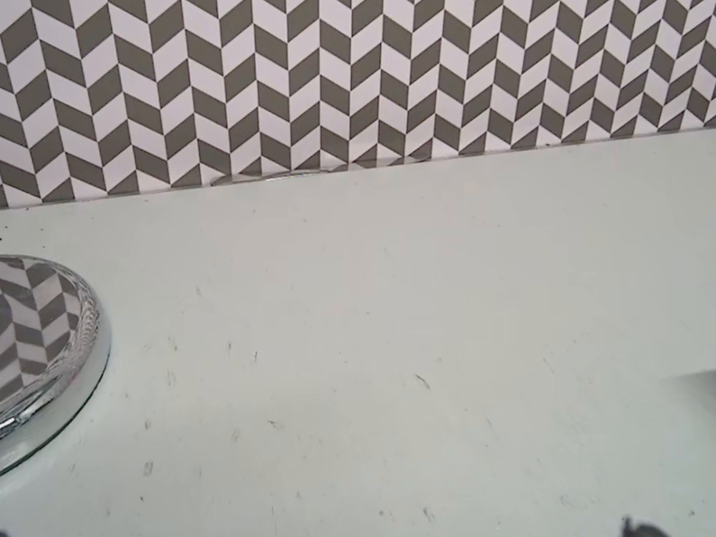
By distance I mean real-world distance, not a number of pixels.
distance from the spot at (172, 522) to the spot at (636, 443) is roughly 0.194 meters
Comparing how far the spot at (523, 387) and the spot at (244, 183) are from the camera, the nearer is the spot at (523, 387).
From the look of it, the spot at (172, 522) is 0.239 meters from the camera.
